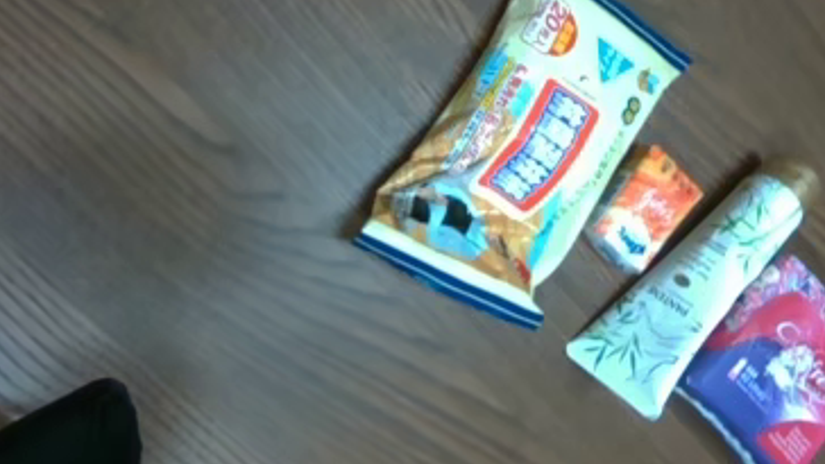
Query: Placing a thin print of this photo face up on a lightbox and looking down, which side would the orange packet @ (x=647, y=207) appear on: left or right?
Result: right
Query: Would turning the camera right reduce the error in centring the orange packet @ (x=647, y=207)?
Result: yes
